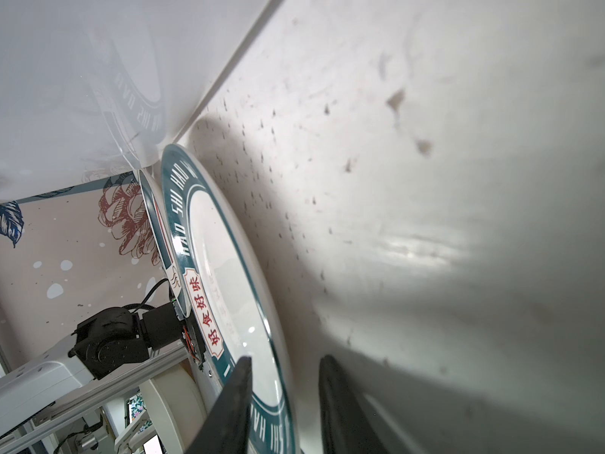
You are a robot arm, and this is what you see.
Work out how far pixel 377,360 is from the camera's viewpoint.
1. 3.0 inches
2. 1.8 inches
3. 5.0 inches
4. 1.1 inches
1. 3.0 inches

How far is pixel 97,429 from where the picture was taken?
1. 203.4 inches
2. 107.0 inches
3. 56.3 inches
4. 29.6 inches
4. 29.6 inches

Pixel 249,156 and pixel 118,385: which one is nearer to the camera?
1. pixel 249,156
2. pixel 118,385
1. pixel 249,156

